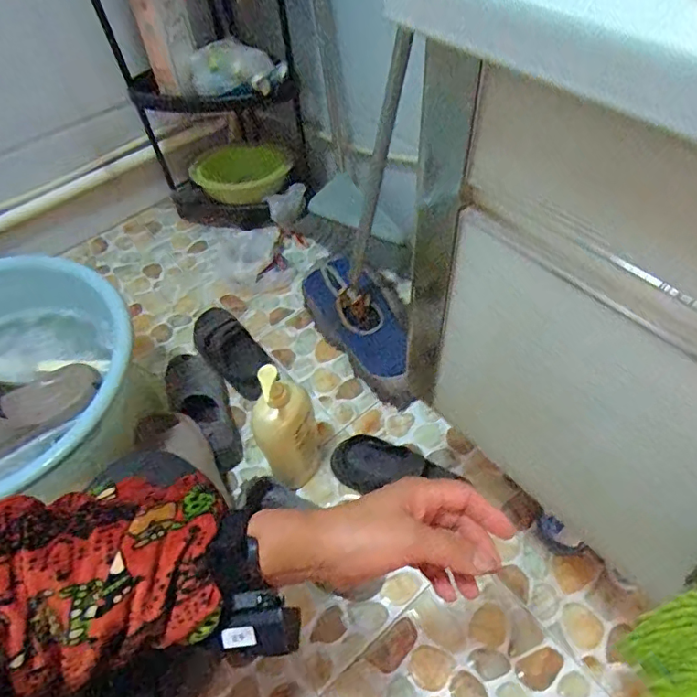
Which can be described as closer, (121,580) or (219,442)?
(121,580)

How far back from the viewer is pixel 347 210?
4.098 feet

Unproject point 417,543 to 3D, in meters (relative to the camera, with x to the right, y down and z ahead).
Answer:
(0.046, 0.129, 0.345)

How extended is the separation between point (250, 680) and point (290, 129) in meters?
1.164

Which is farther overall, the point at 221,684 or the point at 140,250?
the point at 140,250

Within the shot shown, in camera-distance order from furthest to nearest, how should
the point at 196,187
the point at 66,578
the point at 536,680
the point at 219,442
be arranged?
the point at 196,187, the point at 219,442, the point at 536,680, the point at 66,578

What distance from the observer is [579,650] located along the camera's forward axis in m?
0.754

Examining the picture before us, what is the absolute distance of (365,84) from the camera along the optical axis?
1.104m

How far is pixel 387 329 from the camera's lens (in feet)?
3.549

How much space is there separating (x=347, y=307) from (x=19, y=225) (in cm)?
81.2

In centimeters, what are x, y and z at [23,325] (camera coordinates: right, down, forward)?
(-55.7, -4.0, 89.5)

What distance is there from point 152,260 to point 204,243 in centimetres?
13.9

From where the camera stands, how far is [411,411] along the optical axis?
99.8 cm

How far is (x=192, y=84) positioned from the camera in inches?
42.90

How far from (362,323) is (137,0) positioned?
0.698m

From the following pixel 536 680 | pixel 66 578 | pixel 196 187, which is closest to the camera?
pixel 66 578

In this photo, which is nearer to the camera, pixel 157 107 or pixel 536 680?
pixel 536 680

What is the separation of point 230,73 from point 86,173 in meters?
0.457

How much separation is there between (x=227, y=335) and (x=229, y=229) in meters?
0.369

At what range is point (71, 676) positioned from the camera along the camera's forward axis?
334 mm

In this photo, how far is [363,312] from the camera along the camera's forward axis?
1108mm

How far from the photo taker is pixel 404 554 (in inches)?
13.49

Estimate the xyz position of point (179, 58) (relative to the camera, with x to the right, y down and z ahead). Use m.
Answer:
(-0.327, -0.562, 1.013)
